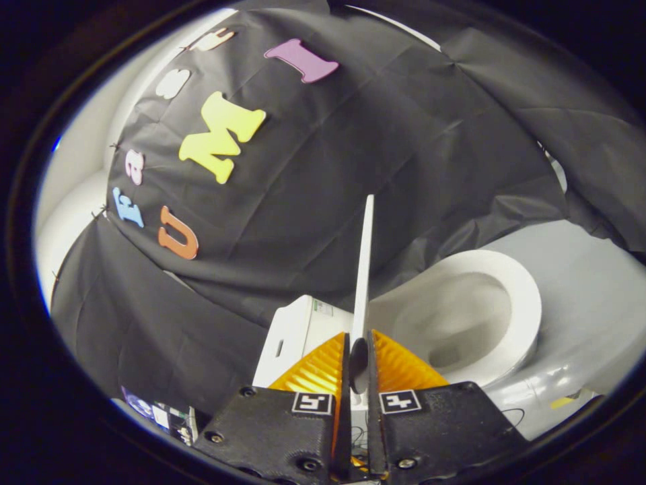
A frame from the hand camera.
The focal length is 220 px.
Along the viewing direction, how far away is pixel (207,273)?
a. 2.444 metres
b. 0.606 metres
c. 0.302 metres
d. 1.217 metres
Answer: d. 1.217 metres
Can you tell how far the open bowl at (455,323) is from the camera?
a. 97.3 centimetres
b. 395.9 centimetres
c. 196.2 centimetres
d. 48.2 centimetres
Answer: d. 48.2 centimetres
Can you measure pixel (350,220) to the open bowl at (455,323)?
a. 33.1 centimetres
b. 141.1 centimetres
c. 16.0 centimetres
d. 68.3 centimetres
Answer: d. 68.3 centimetres
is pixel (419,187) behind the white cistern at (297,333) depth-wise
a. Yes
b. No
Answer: a. Yes
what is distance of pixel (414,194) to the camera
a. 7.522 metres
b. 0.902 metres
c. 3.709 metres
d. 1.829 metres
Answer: b. 0.902 metres
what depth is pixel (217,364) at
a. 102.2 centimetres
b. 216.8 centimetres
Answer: a. 102.2 centimetres
